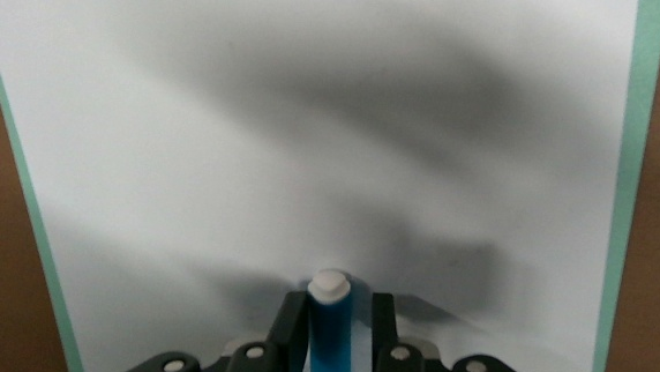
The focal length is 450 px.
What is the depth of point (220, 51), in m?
0.15
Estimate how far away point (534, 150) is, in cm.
14.6
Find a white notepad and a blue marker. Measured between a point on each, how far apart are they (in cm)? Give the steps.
White notepad: at (381, 54), depth ≈ 14.2 cm
Blue marker: at (330, 347), depth ≈ 16.9 cm
Difference across the image ≈ 10.6 cm
Depth difference = 16.9 − 14.2 = 2.7 cm
Distance = √(difference across the image² + depth difference²) = √(10.6² + 2.7²) = 10.9 cm
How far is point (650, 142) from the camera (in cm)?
14.2
